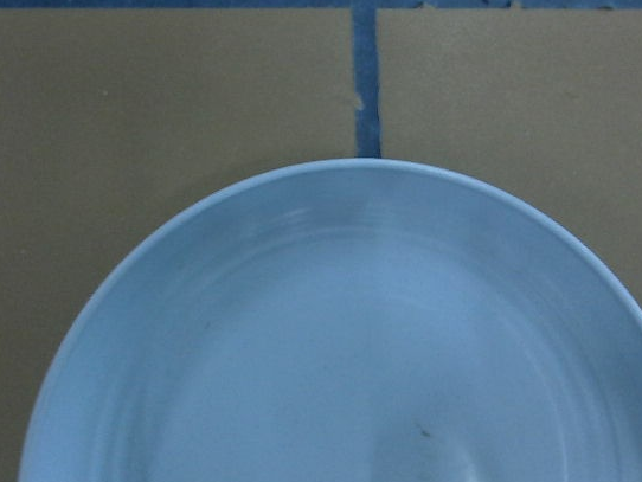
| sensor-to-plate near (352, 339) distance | 19.0 cm |
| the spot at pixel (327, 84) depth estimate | 20.8 cm |
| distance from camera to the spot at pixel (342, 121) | 20.6 cm |
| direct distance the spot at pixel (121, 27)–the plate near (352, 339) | 14.6 cm |
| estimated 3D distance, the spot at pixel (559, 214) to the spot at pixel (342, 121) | 8.7 cm |
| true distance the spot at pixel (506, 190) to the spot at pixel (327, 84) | 7.8 cm |
